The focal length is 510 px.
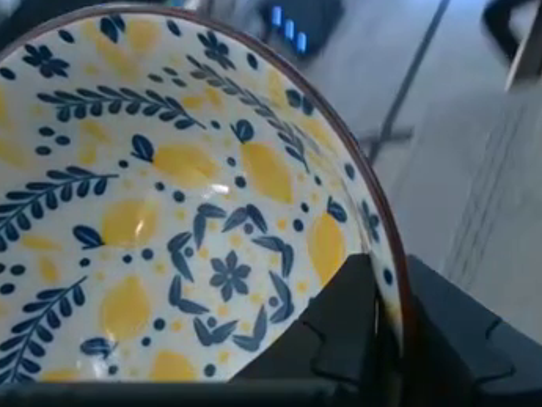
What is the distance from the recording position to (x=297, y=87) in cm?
9.1

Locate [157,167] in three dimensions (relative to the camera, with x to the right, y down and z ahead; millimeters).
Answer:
(-33, -11, 155)

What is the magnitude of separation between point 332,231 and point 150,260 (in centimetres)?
6.5

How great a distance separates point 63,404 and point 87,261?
13.4cm

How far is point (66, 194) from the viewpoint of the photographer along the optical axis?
0.162 metres

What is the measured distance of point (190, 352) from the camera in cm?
15.2

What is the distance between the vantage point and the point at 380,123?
8.232ft

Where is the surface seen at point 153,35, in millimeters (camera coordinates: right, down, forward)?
(-26, -38, 119)

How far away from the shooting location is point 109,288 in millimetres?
164

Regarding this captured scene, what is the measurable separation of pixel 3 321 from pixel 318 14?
3977 millimetres

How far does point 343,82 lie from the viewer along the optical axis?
123.46 inches

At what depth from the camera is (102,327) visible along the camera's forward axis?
0.163m

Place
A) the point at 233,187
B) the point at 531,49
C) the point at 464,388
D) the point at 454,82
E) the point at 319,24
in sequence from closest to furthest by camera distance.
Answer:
the point at 464,388 < the point at 233,187 < the point at 531,49 < the point at 454,82 < the point at 319,24

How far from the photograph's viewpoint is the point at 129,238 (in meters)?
0.164

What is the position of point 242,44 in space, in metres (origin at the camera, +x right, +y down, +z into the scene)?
(-0.005, -0.030, 0.099)

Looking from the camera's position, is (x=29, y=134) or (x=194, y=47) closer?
(x=194, y=47)

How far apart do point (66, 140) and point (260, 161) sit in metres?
0.059

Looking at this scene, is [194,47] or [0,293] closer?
[194,47]

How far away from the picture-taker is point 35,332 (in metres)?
0.161

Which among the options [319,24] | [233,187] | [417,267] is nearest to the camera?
[417,267]

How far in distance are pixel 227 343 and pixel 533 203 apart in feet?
0.650

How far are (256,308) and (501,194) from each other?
20.2 centimetres
